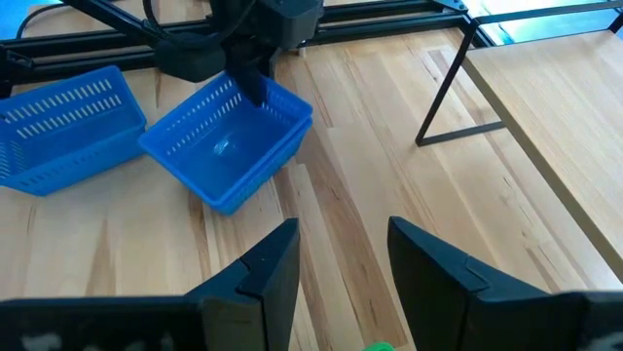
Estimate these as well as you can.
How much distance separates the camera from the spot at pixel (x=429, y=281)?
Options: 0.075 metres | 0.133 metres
0.075 metres

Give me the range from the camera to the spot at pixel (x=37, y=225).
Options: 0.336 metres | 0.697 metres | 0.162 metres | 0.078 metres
0.336 metres

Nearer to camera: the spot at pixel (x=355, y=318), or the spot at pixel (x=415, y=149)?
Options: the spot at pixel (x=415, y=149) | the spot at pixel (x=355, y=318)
the spot at pixel (x=355, y=318)

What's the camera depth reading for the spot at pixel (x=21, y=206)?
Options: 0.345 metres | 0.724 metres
0.345 metres

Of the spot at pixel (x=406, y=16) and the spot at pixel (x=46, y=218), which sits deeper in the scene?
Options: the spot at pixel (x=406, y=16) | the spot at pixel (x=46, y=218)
the spot at pixel (x=406, y=16)

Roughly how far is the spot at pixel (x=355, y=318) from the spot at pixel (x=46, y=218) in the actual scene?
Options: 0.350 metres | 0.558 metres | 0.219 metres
0.350 metres

